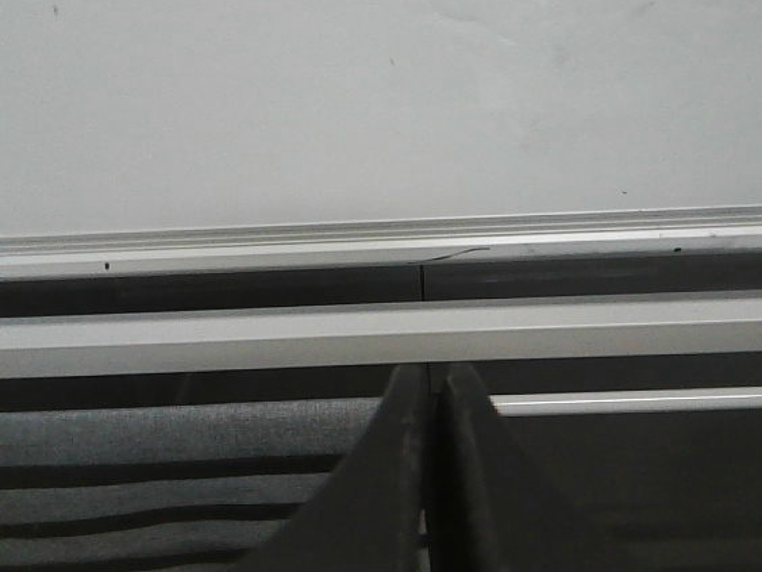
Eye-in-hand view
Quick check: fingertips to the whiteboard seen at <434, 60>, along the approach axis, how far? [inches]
About 5.2 in

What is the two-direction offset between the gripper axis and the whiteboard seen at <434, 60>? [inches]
Right: 0.1 in and up: 1.8 in

